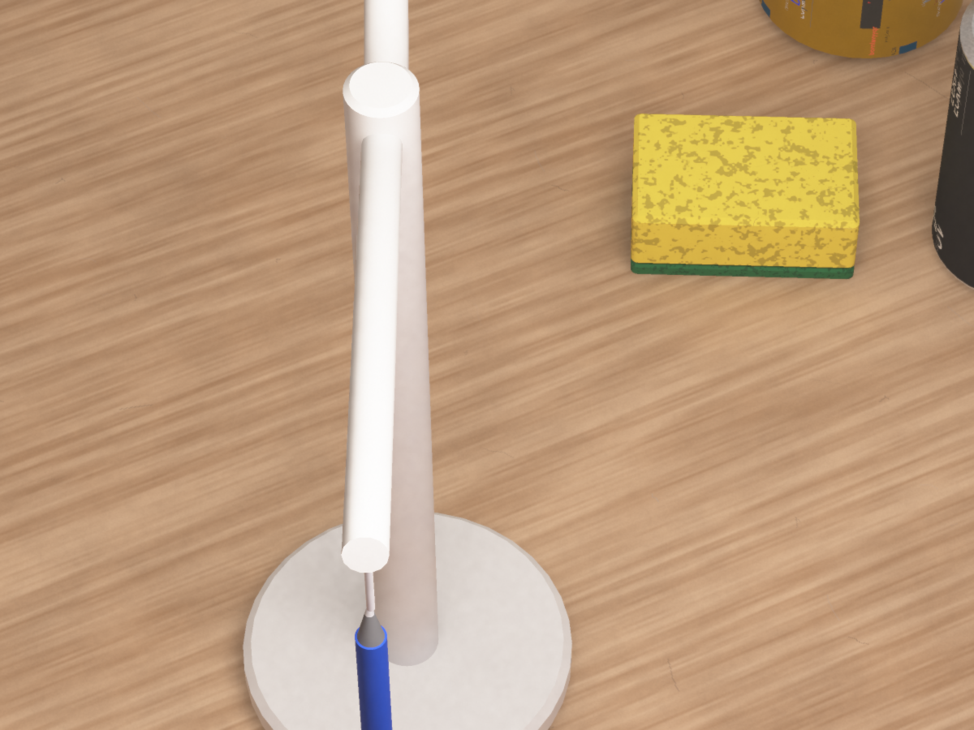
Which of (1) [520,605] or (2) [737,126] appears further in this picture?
(2) [737,126]

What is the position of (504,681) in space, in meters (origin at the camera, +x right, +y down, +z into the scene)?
(0.006, 0.113, 1.244)

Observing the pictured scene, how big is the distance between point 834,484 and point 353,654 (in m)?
0.197

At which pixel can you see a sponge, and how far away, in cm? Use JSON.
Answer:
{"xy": [744, 196], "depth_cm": 135.7}

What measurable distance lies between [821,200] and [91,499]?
0.303m

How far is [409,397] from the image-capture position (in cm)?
112.7

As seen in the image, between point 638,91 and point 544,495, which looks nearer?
point 544,495

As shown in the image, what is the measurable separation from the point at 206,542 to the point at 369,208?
0.330m

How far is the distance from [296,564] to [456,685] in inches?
3.10

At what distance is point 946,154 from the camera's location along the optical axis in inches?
52.63

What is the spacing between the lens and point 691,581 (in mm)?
1287

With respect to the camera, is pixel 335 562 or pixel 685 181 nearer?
pixel 335 562

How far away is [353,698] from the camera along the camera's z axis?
4.069ft

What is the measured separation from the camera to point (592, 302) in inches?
53.89

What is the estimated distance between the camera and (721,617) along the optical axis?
4.189 ft

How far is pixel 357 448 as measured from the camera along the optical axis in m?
0.911

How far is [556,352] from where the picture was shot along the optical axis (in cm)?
135.4

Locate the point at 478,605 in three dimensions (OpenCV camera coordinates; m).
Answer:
(-0.003, 0.087, 1.264)
